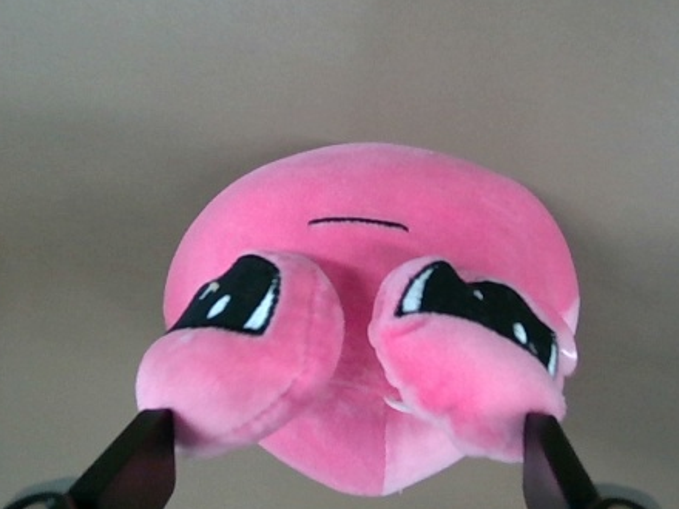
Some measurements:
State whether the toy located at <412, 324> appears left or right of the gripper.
right
